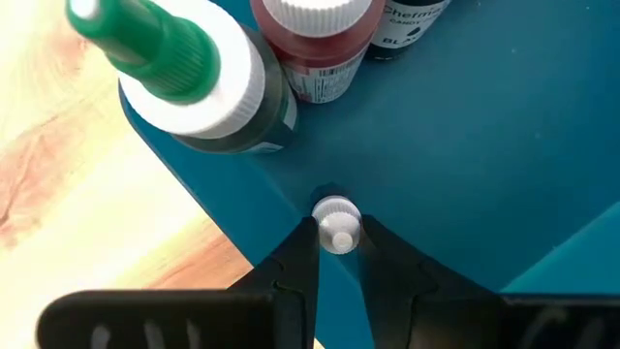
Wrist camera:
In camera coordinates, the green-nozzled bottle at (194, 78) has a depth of 5.3 cm.
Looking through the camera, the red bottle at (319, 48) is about 7.4 cm away.
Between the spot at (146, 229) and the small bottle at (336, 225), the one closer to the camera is the small bottle at (336, 225).
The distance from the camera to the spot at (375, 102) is 15.3 cm.
